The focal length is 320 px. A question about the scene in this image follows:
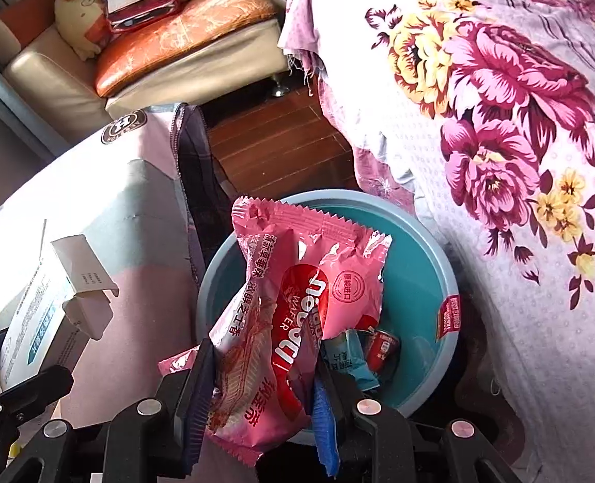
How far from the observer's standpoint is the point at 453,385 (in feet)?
1.433

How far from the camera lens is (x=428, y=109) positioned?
295mm

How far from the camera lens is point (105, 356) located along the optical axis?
21.6 centimetres

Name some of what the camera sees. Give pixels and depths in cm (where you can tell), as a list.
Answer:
- teal bin (419,266): 29.7 cm
- box (52,312): 12.0 cm
- light blue packet (344,357)
- floral cover (523,143)
- crumpled pink wafer wrapper (290,318): 11.2 cm
- red can (382,349): 40.9 cm

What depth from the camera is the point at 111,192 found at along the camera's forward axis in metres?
0.315

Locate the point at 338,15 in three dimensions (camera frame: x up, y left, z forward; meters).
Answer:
(0.325, -0.068, 0.370)

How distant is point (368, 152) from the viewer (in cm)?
53.3

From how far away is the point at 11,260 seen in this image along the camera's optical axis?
31.5 centimetres

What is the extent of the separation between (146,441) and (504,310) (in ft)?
1.026

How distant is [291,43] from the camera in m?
0.457

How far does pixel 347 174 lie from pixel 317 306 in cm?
82.2

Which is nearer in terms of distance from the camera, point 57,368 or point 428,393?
point 57,368

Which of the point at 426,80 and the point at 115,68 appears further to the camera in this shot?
the point at 115,68

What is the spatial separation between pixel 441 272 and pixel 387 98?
9.04 inches

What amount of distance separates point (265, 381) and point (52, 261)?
5.23 inches

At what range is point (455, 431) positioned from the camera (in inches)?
2.54

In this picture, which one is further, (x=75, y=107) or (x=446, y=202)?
(x=75, y=107)

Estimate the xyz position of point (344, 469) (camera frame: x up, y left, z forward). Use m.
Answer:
(-0.055, -0.013, 0.062)
